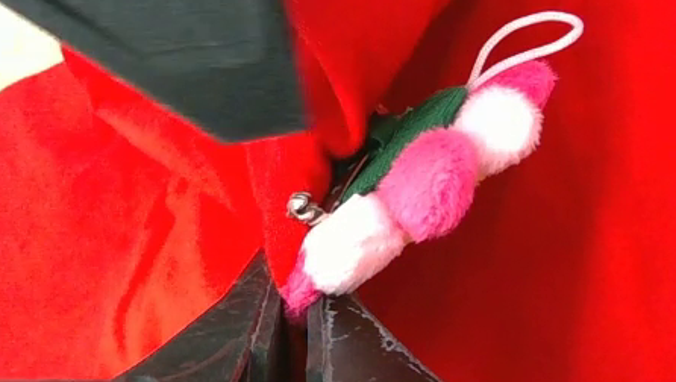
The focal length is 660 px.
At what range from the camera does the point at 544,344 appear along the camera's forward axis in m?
0.159

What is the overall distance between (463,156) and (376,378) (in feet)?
0.129

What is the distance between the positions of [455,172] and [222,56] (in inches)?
1.58

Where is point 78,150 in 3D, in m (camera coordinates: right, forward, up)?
(-0.103, 0.258, 0.016)

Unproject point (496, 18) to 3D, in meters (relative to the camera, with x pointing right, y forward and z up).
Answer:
(0.043, 0.173, 0.046)

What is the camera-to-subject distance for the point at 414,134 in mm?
120

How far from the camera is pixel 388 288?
7.13 inches

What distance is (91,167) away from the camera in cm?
25.1

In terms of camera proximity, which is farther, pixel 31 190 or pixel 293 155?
pixel 31 190

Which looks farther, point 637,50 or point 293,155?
point 637,50

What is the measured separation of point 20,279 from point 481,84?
0.718 ft

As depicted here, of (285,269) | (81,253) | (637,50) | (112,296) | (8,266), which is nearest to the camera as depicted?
(285,269)

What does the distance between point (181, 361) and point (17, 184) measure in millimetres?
227

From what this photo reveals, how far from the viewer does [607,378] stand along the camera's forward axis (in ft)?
0.496

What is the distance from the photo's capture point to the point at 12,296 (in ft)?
0.870

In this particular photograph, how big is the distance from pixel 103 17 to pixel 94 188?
183 mm

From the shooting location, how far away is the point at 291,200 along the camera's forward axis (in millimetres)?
113

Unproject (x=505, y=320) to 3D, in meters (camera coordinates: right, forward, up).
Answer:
(0.042, 0.165, -0.032)

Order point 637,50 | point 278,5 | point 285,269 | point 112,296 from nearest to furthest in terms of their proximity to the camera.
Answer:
point 278,5, point 285,269, point 637,50, point 112,296

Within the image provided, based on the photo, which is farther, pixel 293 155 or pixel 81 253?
pixel 81 253

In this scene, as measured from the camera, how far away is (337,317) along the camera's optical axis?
0.328 feet

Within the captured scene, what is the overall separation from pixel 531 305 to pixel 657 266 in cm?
3.0

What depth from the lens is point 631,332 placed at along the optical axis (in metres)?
0.150
